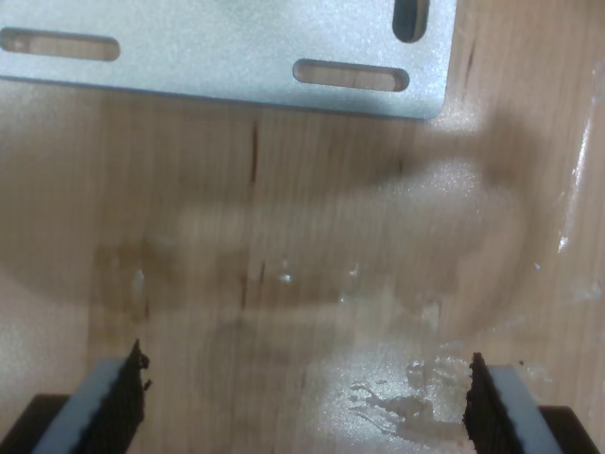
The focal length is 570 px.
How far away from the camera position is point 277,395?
177mm

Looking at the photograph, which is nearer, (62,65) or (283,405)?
(62,65)

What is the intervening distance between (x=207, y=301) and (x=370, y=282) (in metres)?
0.049

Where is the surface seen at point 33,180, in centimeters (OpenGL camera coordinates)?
(-7.7, 1.3, -16.2)

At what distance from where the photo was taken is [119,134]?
0.528 ft

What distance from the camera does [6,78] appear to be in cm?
15.6

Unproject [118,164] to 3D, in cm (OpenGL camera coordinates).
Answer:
(-5.4, 1.7, -16.2)

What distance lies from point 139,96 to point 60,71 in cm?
2.1

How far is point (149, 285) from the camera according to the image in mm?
169

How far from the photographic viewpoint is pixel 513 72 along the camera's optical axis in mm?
164

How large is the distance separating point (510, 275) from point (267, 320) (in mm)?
75

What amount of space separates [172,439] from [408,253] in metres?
0.091

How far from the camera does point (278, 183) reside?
0.544 feet

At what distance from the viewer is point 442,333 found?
0.578 feet

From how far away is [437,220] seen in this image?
17.0 centimetres

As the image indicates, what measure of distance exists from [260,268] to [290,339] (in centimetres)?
2.4

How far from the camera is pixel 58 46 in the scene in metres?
0.155

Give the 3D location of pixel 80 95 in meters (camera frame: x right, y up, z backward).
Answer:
(-0.063, 0.036, -0.159)

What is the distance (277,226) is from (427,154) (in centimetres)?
4.8
